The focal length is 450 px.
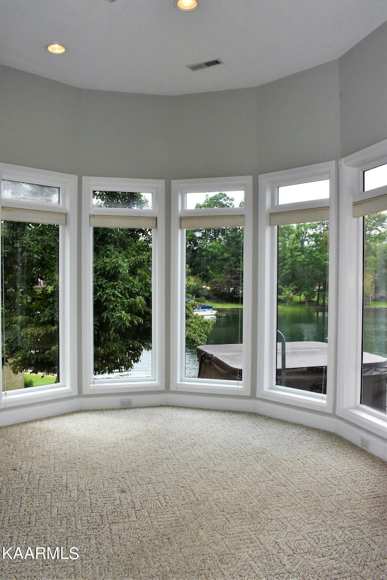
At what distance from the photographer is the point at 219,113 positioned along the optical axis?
452 centimetres

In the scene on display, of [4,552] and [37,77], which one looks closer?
[4,552]

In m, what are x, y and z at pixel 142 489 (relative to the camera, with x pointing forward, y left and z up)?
(2.91, 0.33, -1.30)

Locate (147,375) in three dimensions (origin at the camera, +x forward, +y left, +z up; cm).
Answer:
(479, 49, -92)

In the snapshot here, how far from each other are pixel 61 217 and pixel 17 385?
5.56 feet

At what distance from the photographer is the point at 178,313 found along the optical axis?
15.4 ft

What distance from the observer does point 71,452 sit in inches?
137

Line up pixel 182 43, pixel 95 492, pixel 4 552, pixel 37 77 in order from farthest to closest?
pixel 37 77
pixel 182 43
pixel 95 492
pixel 4 552

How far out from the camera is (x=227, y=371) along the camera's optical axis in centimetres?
466

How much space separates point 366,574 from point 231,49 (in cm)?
371

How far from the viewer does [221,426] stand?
160 inches

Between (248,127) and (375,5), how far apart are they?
158 cm

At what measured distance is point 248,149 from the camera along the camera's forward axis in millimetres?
4453

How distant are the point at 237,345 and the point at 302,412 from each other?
0.92 m

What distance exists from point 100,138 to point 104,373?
7.97 ft

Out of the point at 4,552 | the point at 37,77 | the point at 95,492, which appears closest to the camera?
the point at 4,552

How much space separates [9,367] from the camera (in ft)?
13.9

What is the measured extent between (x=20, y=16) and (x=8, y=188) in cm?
147

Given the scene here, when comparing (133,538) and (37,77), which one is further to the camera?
(37,77)

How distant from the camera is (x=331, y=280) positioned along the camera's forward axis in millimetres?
3902

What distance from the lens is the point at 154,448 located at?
3570 millimetres

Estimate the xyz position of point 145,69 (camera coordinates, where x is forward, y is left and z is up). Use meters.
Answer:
(4.03, 0.43, 2.00)

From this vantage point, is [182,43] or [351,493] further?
[182,43]
